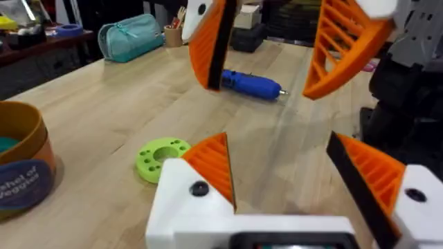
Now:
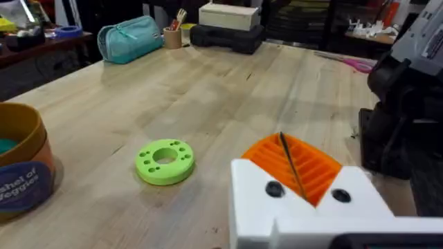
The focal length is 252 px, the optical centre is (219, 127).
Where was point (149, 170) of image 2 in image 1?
[149, 169]
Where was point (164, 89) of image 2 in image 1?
[164, 88]
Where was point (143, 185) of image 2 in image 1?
[144, 183]
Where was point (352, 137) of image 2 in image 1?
[353, 136]
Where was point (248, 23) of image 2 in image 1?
[249, 21]
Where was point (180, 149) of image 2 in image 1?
[180, 148]
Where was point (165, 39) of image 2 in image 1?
[166, 37]
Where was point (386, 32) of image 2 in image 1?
hidden
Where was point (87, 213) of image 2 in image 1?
[87, 211]
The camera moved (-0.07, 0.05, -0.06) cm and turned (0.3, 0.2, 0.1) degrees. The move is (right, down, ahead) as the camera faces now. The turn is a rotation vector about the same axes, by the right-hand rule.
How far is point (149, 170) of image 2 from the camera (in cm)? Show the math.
In image 1: (149, 169)
Lens distortion: small
Without the rotation = (149, 169) rotated by (-0.3, -0.2, -0.1) degrees = (148, 171)
Parallax in x = 148 - 149 = -1 px, too small to triangulate
Depth by eye ~ 36.7 cm
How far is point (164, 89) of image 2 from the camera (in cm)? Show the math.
In image 1: (164, 88)
Lens distortion: small
Without the rotation = (164, 88) rotated by (-0.3, -0.2, -0.1) degrees = (163, 89)
Parallax in x = 163 - 164 = -1 px, too small to triangulate
Depth by eye ~ 61.8 cm
